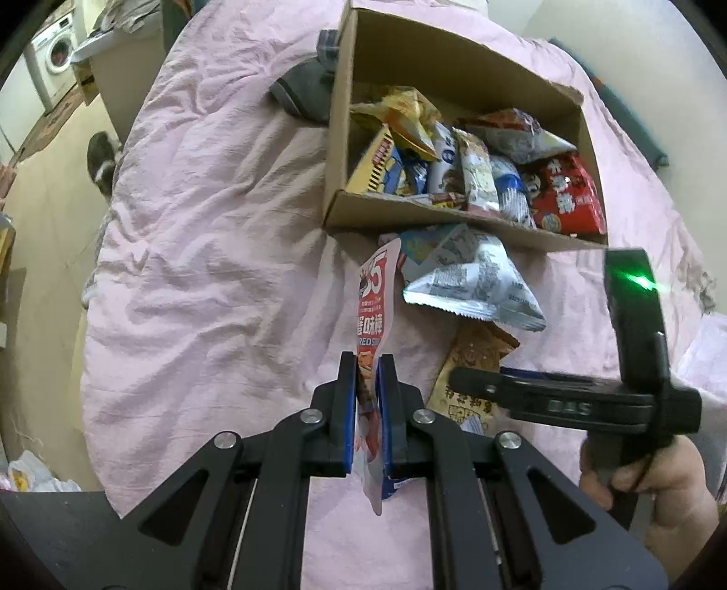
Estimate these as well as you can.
<question>At what distance from the camera does the tall pink-and-red snack pouch at column 372, row 309 appear?
Options: 182 millimeters | 103 millimeters | 58 millimeters | 325 millimeters</question>
<answer>103 millimeters</answer>
<question>Distance of the open cardboard box at column 339, row 150 relative to the tall pink-and-red snack pouch at column 372, row 309?
Options: 198 millimeters | 375 millimeters | 56 millimeters | 105 millimeters</question>
<answer>105 millimeters</answer>
<question>Say how much deeper the pink bed sheet at column 204, row 253 sits than the spot at column 341, row 389.
Options: 175 millimeters | 323 millimeters | 94 millimeters | 598 millimeters</question>
<answer>94 millimeters</answer>
<question>Tell me if the spot at column 185, row 474 is farther away than the spot at column 173, row 340.
Options: Yes | No</question>
<answer>No</answer>
<question>Estimate depth: the open cardboard box at column 339, row 150.
Options: 215 millimeters | 152 millimeters | 302 millimeters</question>
<answer>152 millimeters</answer>
<question>how far is it the spot at column 173, row 340 to the pink bed sheet at column 204, row 253
Options: 130 millimeters | 68 millimeters | 249 millimeters</question>
<answer>68 millimeters</answer>
